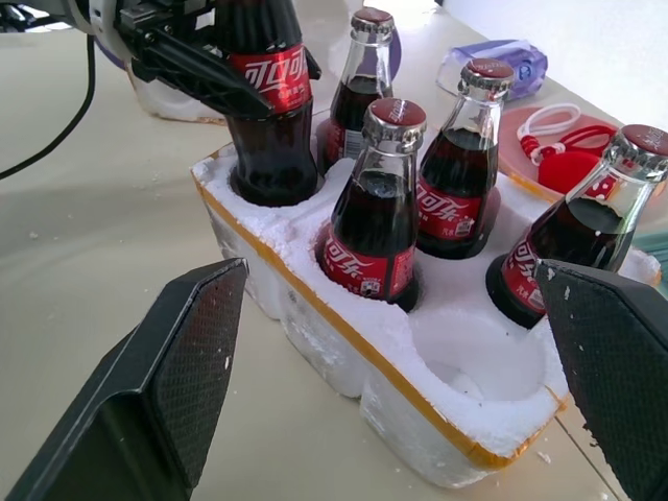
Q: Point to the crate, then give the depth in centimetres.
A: <418, 360>, 20.4 cm
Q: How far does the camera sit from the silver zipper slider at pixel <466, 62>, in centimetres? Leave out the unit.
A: Silver zipper slider not found.
